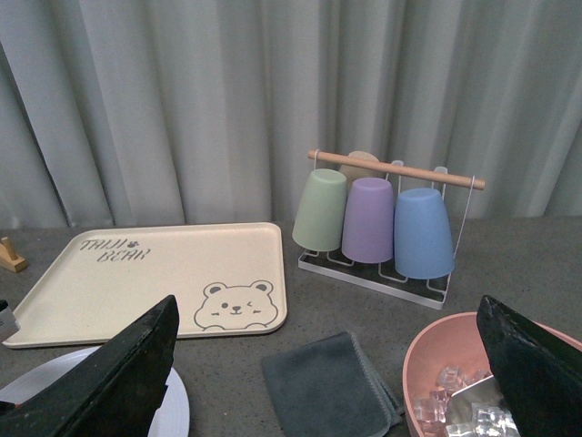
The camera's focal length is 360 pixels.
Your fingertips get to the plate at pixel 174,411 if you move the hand thirteen centimetres to the left, twenty-eight centimetres down and fourteen centimetres forward.
